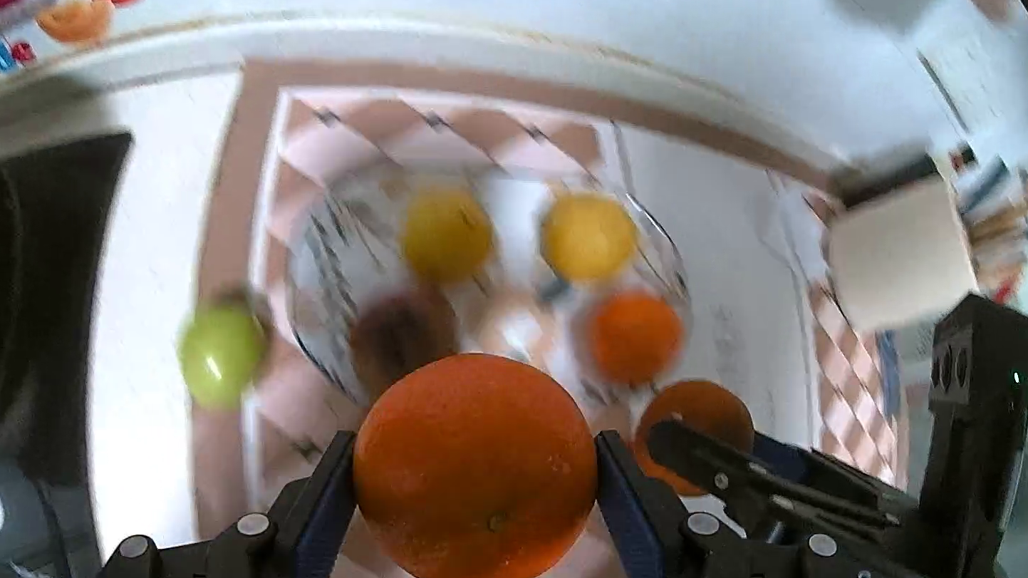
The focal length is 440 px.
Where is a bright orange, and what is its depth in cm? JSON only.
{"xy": [635, 334], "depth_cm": 26.3}
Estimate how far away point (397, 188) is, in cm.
27.9
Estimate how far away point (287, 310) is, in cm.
26.7
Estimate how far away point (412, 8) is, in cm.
27.5
